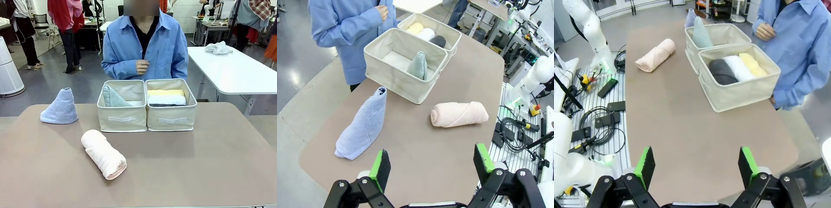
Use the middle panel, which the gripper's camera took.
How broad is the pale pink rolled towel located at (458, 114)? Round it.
9 cm.
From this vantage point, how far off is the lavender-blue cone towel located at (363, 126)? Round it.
42 cm.
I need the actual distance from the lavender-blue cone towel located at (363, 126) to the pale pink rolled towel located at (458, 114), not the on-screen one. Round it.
33 cm.
